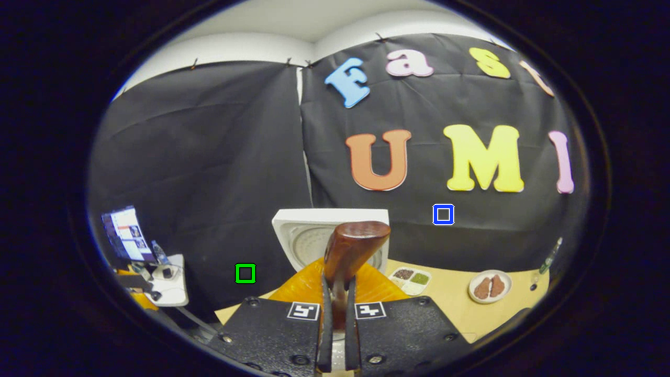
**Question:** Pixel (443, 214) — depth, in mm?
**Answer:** Around 614 mm

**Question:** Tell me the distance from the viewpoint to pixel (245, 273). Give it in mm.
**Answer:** Around 954 mm

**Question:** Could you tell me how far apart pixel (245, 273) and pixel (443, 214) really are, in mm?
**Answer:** Around 1290 mm

